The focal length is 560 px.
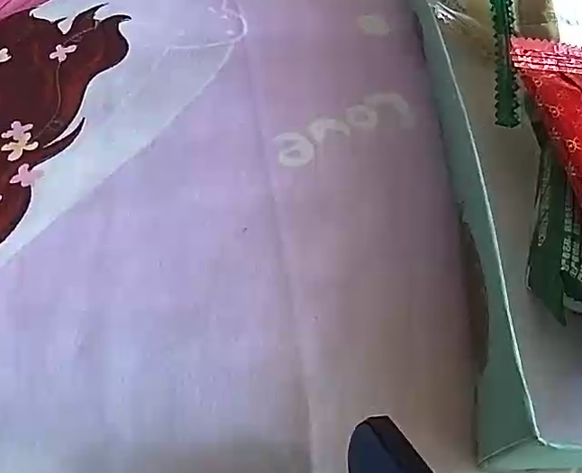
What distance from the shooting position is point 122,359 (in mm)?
138

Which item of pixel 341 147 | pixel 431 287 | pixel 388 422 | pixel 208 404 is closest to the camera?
pixel 388 422

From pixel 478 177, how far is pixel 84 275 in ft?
0.37

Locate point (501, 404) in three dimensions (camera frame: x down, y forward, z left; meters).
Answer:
(0.038, 0.122, -0.053)

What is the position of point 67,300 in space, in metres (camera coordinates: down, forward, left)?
(0.018, 0.145, 0.062)

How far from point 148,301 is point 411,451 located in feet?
0.27

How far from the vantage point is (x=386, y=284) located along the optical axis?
0.16 meters

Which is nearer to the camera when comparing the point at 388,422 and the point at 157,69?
the point at 388,422

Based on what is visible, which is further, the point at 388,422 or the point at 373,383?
the point at 373,383

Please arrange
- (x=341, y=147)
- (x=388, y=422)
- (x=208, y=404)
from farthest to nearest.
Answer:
(x=341, y=147) > (x=208, y=404) > (x=388, y=422)

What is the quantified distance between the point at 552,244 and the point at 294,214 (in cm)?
7.7

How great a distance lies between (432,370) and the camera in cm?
14.4

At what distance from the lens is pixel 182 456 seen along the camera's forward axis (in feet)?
0.41

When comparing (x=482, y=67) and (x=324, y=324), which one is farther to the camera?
(x=482, y=67)

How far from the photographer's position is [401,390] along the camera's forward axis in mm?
141

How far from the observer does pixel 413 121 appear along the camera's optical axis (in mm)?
191

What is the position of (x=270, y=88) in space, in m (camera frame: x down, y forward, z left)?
(-0.052, 0.194, 0.006)

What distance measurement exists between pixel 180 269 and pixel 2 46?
13.6 centimetres

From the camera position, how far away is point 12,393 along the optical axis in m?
0.13

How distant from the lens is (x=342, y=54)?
8.14 inches

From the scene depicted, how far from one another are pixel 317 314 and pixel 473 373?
47 mm

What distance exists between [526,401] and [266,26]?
16.8 centimetres

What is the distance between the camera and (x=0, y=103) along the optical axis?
18.5 centimetres
